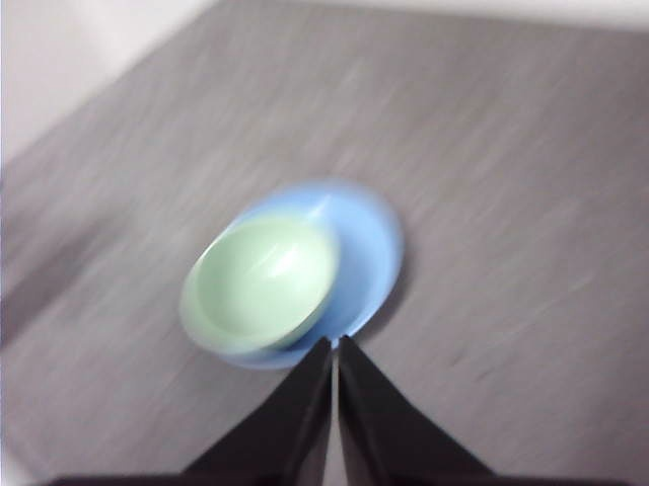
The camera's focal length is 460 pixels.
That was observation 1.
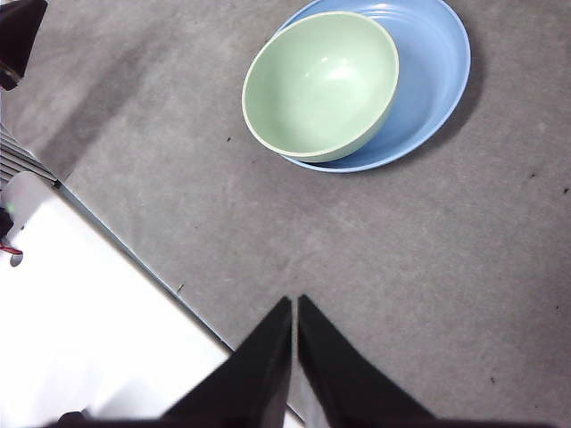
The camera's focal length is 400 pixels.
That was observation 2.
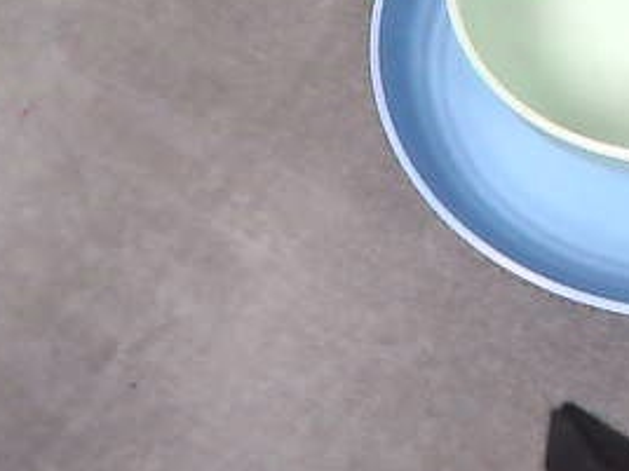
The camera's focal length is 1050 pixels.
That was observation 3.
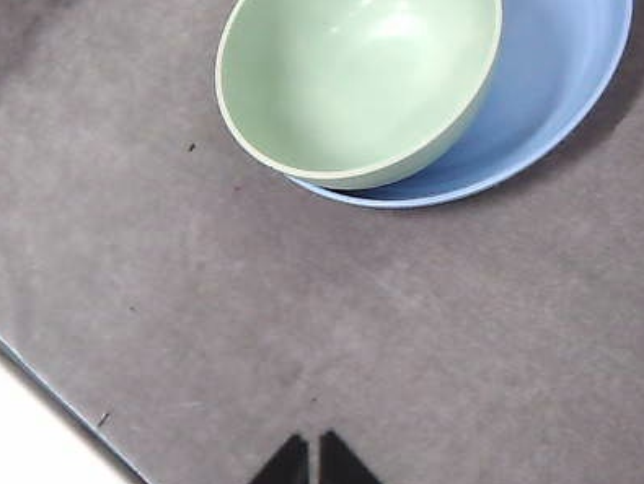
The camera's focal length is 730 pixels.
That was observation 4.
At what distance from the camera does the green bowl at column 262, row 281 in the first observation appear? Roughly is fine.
46 centimetres
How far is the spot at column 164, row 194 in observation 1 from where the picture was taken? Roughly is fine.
59 centimetres
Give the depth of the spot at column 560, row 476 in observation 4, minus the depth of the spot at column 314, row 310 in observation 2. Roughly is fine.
18 centimetres
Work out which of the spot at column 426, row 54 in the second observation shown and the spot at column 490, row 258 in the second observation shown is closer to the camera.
The spot at column 490, row 258 in the second observation shown
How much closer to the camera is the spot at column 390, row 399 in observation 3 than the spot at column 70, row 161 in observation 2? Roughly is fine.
14 centimetres
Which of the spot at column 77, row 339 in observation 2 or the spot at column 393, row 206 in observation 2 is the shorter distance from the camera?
The spot at column 393, row 206 in observation 2
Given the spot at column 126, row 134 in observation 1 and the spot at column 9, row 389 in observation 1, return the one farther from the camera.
The spot at column 126, row 134 in observation 1
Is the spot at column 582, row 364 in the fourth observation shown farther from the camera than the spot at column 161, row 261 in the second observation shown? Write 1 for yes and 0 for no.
0
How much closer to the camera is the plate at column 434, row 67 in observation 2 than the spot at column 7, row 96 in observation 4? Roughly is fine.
12 centimetres
